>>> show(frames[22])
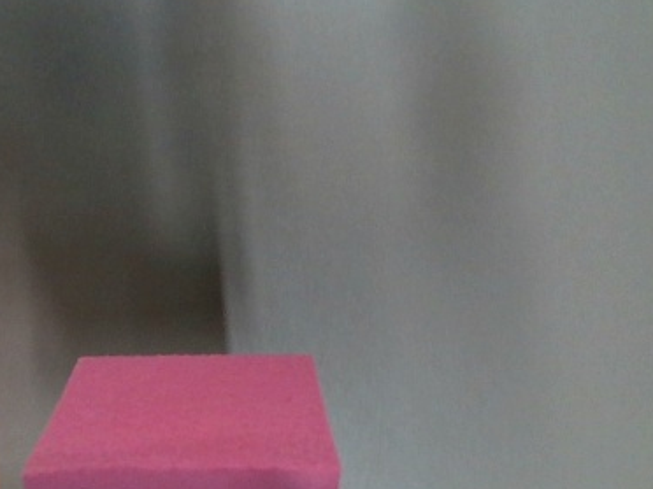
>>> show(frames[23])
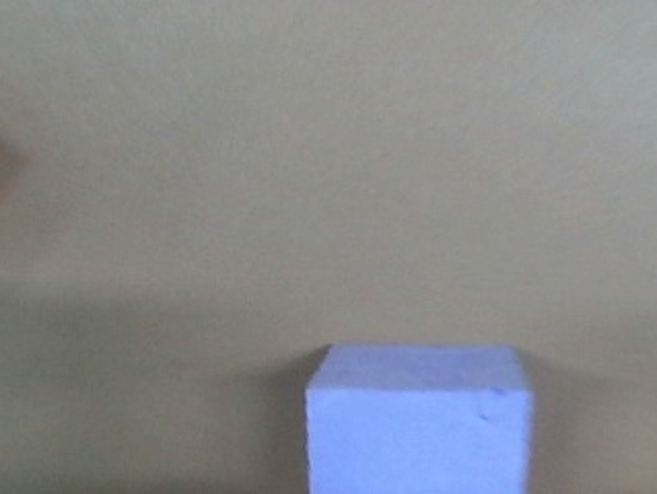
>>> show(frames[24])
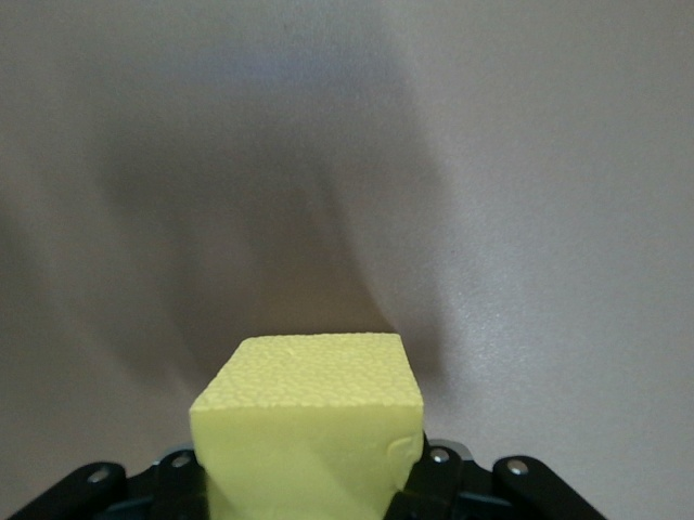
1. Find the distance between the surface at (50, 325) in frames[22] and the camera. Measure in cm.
Approximately 25.0 centimeters.
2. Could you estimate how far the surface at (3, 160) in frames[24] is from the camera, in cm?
The surface at (3, 160) in frames[24] sits about 16.3 centimeters away.
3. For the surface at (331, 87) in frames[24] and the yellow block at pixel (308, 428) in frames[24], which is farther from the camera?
The surface at (331, 87) in frames[24], by depth.
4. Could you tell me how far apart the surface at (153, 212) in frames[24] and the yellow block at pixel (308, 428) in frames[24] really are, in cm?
Straight line: 10.6 centimeters.
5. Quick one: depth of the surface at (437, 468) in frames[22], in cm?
Approximately 28.2 centimeters.
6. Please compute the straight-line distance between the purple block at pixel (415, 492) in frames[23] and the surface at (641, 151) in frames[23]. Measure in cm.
13.5 centimeters or so.
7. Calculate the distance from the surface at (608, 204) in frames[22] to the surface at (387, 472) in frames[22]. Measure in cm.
It's about 14.6 centimeters.
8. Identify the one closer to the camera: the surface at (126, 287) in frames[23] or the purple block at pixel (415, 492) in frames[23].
Going with the purple block at pixel (415, 492) in frames[23].
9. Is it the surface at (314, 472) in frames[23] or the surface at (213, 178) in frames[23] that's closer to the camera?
The surface at (314, 472) in frames[23] is closer to the camera.
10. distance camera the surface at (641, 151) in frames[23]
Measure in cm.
25.6 centimeters, roughly.
